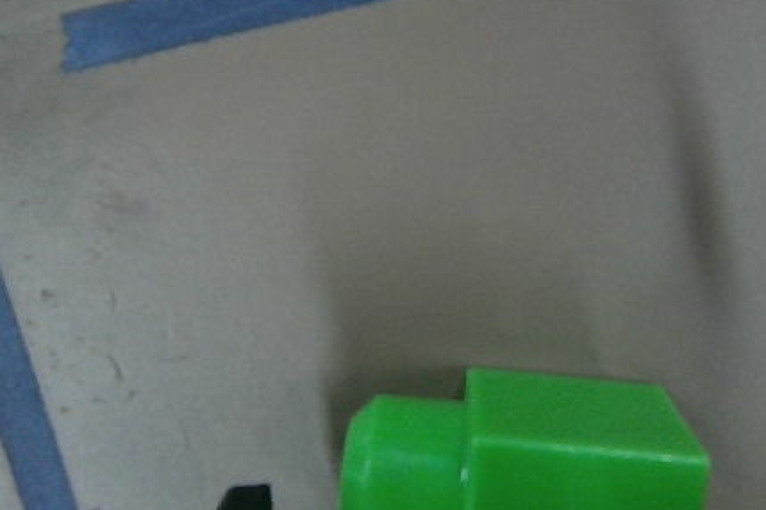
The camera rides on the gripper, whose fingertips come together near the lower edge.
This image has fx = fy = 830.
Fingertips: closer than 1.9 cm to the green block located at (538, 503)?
no
